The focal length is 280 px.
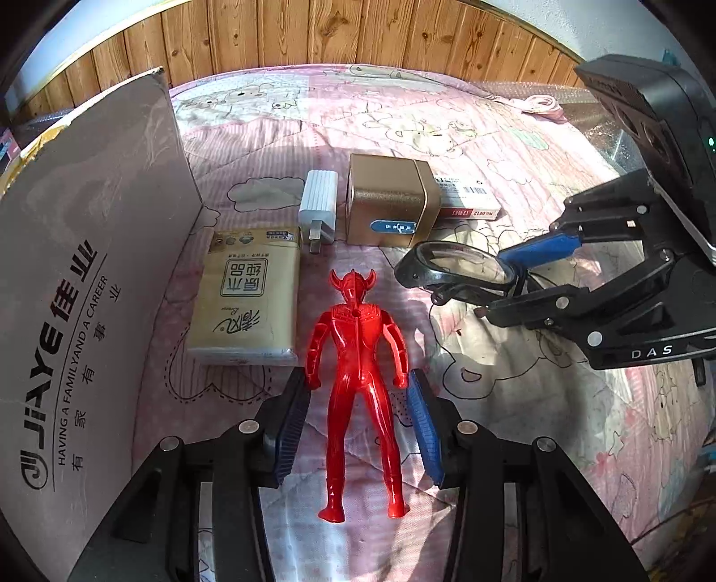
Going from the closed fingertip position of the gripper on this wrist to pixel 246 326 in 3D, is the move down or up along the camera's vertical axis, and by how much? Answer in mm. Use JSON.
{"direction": "up", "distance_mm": 24}

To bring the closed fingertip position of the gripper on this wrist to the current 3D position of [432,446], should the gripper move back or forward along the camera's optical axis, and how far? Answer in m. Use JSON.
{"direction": "back", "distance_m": 0.055}

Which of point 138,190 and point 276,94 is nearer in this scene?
point 138,190

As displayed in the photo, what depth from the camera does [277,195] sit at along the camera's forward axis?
19.5 centimetres

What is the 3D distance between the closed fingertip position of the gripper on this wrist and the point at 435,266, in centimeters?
6.8

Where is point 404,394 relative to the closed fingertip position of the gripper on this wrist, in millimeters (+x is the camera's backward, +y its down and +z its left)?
(-3, 11, -24)

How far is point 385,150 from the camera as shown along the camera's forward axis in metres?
0.24

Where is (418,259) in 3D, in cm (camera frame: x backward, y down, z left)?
(-13.8, -2.2, -3.1)

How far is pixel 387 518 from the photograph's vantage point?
10.2 cm

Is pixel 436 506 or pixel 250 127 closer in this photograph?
pixel 436 506

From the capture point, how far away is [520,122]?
0.38 metres

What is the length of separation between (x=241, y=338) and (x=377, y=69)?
53.7cm

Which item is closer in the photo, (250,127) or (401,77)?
(250,127)

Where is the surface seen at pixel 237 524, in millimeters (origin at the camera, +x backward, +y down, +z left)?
(-41, 48, 26)

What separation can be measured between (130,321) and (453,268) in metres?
0.18

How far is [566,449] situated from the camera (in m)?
0.12

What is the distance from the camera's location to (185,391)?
120 mm

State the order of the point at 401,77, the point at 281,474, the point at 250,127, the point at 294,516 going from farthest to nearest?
the point at 401,77 → the point at 250,127 → the point at 294,516 → the point at 281,474

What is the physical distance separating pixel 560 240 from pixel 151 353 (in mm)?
253

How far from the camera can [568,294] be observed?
0.10m

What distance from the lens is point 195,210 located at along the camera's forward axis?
0.17 metres

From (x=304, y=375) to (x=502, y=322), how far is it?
111 mm

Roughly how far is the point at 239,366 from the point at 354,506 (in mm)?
91

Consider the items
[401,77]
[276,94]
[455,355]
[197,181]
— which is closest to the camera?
[455,355]

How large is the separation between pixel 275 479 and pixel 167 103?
0.19m

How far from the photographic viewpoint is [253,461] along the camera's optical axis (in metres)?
0.07

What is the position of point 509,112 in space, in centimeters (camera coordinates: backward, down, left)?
(-40.3, -39.8, -31.6)
